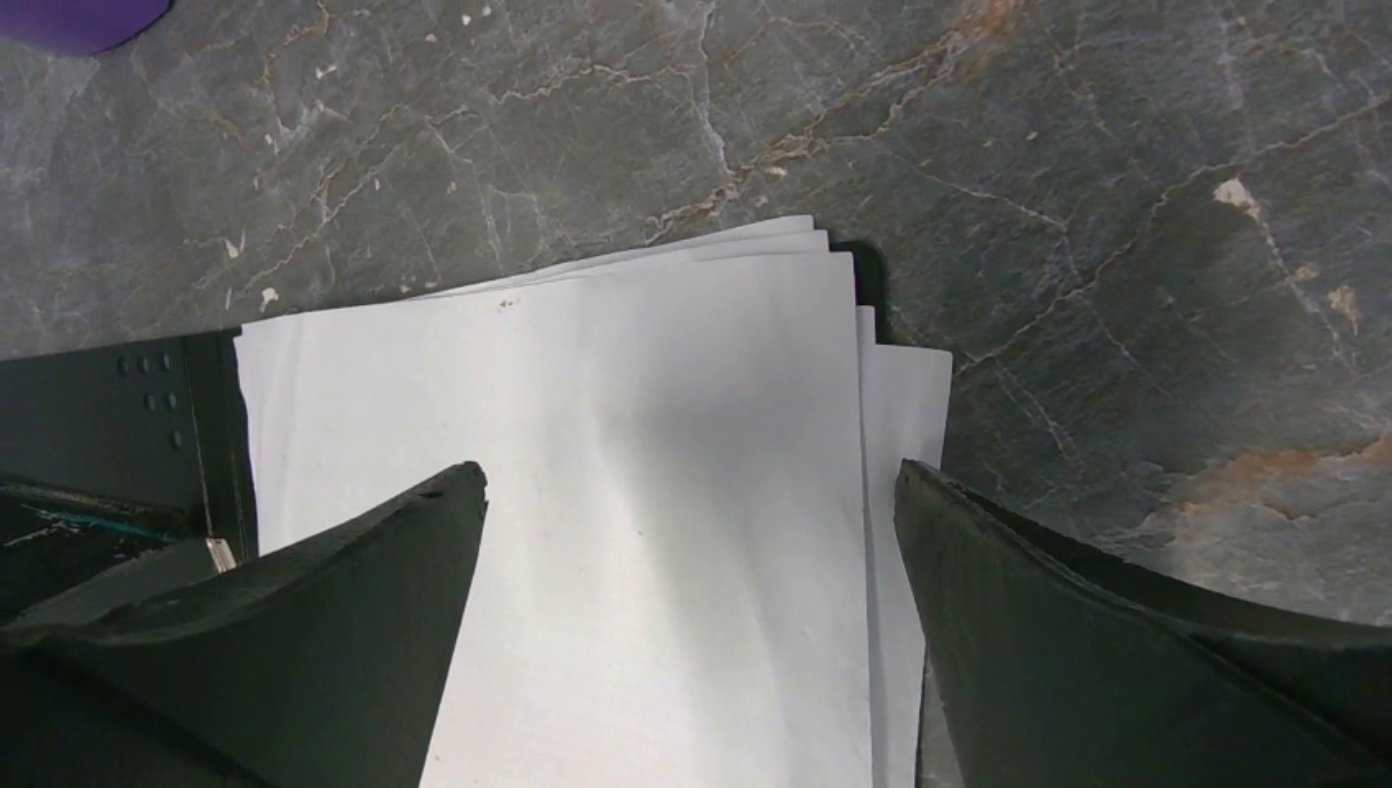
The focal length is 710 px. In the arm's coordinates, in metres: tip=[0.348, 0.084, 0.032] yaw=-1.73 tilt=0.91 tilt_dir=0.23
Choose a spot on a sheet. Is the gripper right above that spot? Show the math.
Sheet: pixel (645, 389)
Where the gripper would land: (731, 461)
Error right in the image ≈ -0.023 m
Error up in the image ≈ 0.017 m
Image right, in the arm's axes = (cos(yaw), sin(yaw)) = (cos(-1.73), sin(-1.73)) = (-0.159, -0.987)
Image up, in the arm's axes = (-sin(yaw), cos(yaw)) = (0.987, -0.159)
Move = error right × image right + error up × image up = -0.023 × (-0.159, -0.987) + 0.017 × (0.987, -0.159) = (0.020, 0.020) m
New position = tip + move = (0.348, 0.084) + (0.020, 0.020) = (0.368, 0.104) m
Distance to move = √(0.020² + 0.020²) = 0.028 m
Lined up (within 0.02 m)? 0.028 ≥ 0.02, so no
